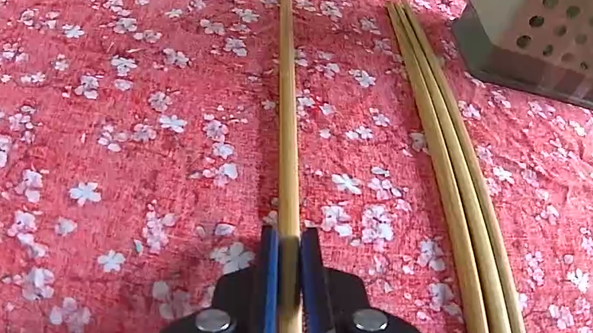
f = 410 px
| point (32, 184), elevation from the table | 0 centimetres |
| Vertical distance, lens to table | 12 centimetres |
